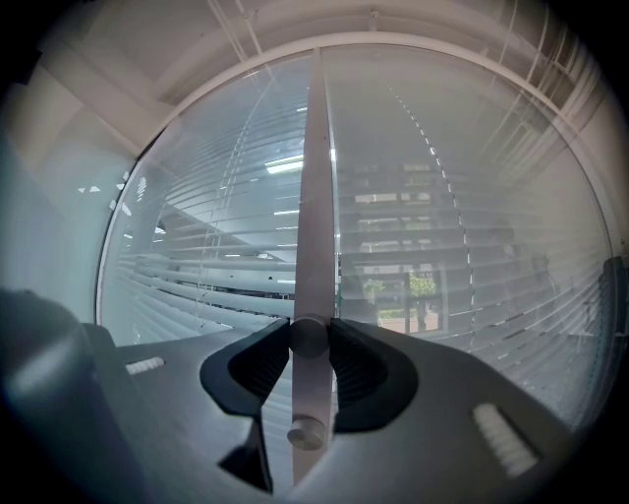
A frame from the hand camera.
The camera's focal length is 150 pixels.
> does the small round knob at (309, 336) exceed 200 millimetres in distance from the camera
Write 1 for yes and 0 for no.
0
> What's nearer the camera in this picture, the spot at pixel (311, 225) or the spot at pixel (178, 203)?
the spot at pixel (311, 225)
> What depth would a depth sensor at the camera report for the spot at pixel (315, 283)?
113 millimetres
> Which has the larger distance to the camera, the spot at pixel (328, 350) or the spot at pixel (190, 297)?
the spot at pixel (190, 297)
